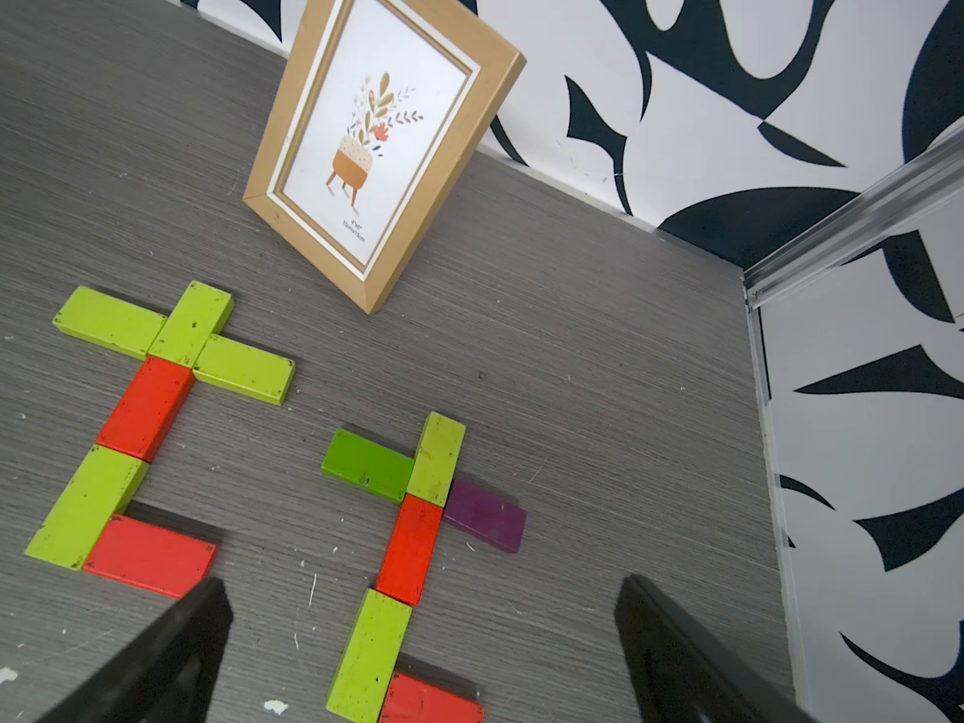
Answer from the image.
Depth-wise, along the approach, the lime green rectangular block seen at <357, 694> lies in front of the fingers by 64 mm.
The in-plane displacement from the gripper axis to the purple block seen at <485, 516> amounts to 37 mm right and 128 mm down.
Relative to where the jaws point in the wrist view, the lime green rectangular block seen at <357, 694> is 169 mm down.
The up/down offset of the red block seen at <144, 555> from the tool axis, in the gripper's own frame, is 104 mm down.
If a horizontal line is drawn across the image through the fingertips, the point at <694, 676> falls below it.
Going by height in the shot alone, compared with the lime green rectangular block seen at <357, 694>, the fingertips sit higher.
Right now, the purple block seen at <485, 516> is 199 mm from the gripper tips.
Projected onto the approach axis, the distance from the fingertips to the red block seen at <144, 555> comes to 95 mm.
